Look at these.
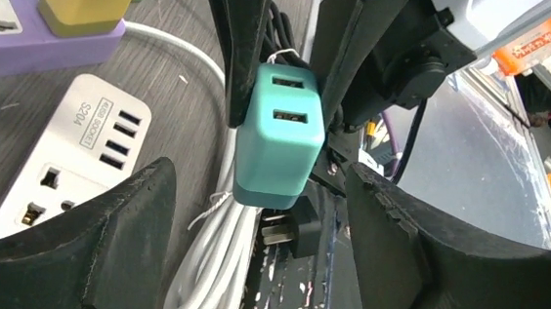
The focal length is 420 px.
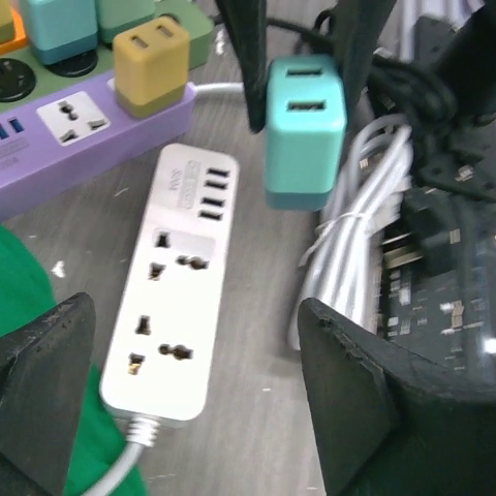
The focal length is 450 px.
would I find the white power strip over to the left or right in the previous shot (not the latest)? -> Left.
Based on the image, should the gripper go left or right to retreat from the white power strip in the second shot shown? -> Right.
